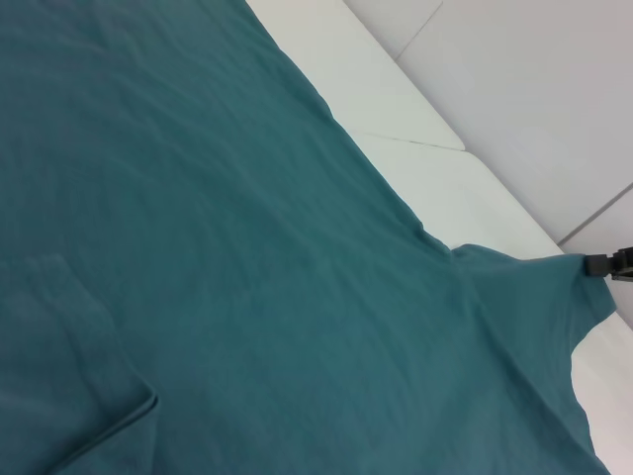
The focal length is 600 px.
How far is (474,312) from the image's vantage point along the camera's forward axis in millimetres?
485

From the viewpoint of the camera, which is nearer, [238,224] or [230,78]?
[238,224]

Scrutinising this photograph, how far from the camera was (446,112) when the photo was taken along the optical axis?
895 millimetres

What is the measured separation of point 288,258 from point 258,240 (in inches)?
0.91

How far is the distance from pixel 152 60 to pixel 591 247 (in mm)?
598

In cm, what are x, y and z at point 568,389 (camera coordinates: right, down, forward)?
(21.5, 12.3, 50.6)

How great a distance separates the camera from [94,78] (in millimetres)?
396

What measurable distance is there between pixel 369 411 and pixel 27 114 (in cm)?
25.1

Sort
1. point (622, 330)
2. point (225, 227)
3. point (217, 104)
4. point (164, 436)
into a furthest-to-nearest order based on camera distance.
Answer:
point (622, 330)
point (217, 104)
point (225, 227)
point (164, 436)

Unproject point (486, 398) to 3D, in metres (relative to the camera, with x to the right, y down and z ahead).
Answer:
(0.122, 0.108, 0.419)

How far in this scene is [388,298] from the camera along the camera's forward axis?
1.428 feet

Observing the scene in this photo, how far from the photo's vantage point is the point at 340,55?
2.553 feet

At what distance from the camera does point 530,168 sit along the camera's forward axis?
82.3 centimetres

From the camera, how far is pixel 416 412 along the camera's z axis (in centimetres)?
36.7

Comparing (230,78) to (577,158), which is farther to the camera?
(577,158)

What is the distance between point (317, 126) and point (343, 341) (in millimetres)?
261

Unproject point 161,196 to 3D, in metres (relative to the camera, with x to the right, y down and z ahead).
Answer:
(-0.087, -0.027, 0.356)

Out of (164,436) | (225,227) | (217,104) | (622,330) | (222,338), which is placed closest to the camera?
(164,436)

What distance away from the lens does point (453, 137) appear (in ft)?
2.806

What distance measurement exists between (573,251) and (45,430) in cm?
72.9

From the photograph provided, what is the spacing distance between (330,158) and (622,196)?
0.427m

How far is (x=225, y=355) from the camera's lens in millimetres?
302

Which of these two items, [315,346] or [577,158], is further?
[577,158]
